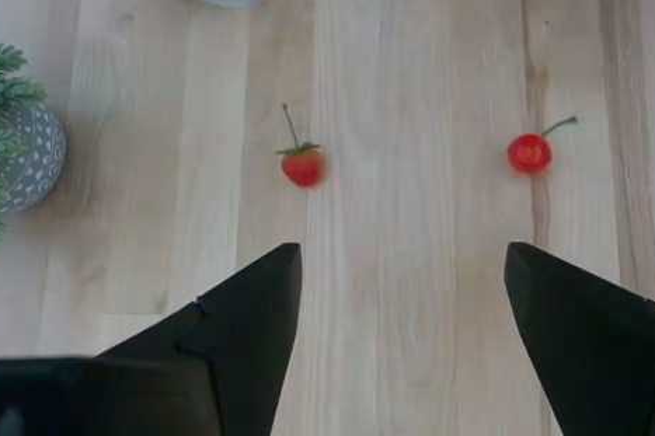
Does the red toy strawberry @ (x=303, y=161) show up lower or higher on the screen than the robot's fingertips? higher
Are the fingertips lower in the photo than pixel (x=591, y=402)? no
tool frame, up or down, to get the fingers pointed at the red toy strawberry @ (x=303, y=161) down
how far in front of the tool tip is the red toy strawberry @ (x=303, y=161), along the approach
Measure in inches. approximately 7.1 inches
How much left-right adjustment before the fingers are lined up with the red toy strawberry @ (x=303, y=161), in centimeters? 5.0 centimeters left
